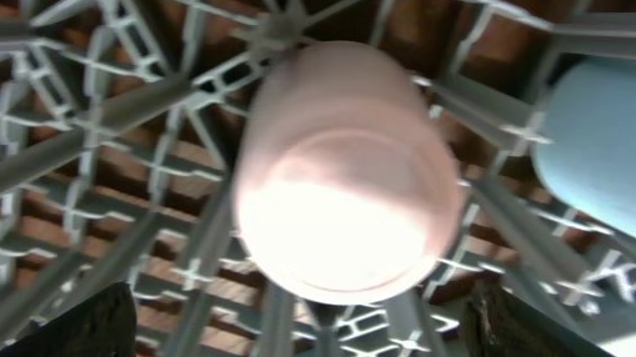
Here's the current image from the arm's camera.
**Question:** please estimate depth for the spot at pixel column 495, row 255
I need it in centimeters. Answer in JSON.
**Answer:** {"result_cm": 22.1}

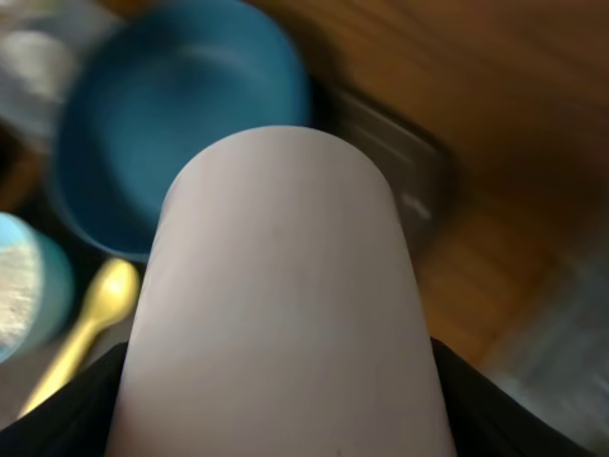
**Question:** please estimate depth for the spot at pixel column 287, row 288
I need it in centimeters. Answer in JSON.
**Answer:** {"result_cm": 7.5}

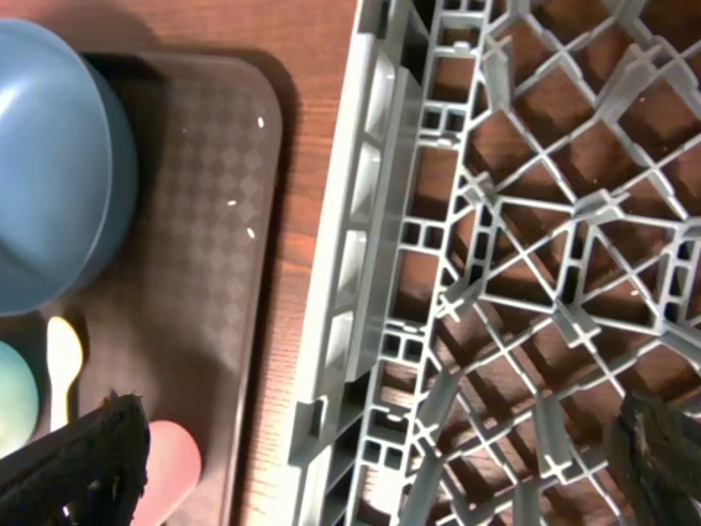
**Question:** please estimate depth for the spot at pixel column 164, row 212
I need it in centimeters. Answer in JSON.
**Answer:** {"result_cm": 34.8}

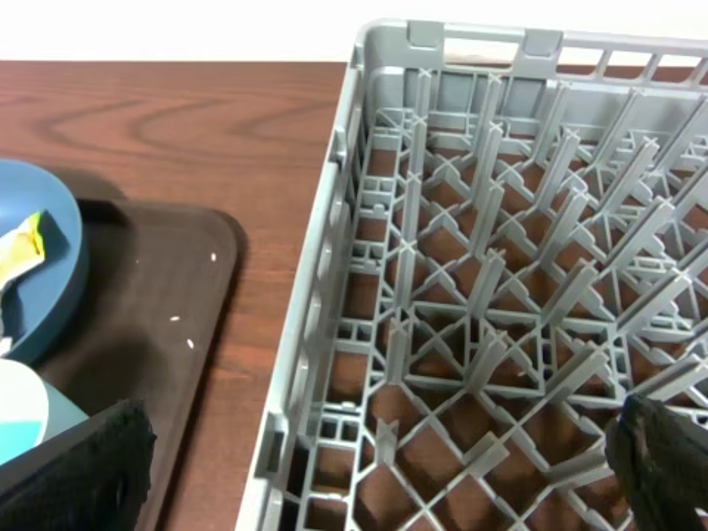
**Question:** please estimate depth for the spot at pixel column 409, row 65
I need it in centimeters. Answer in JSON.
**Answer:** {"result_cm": 41.4}

